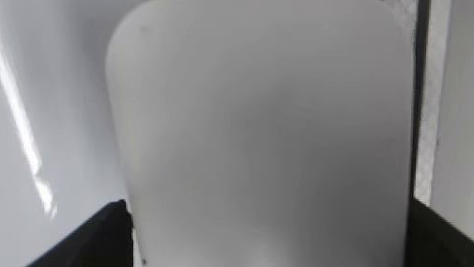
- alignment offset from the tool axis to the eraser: 0.0 centimetres right, 2.7 centimetres up.
